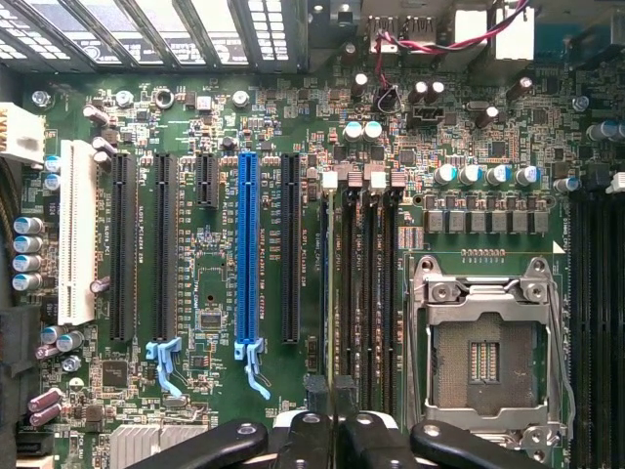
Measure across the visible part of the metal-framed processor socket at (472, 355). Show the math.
Actual size ~ 7.4 cm
Edges: (413, 357), (560, 354)
Size in the image = sqrt((560 - 413)**2 + (357 - 354)**2) = 147 px
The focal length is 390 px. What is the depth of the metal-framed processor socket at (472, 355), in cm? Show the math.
Distance from the camera = focal length * actual size / size in the image = 390 * 7.4 / 147 = 19.6 cm
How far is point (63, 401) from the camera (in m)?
0.19
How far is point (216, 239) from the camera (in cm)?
19.2
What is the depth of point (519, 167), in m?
0.19
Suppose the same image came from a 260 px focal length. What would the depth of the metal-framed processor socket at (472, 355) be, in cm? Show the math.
Distance from the camera = focal length * actual size / size in the image = 260 * 7.4 / 147 = 13.1 cm
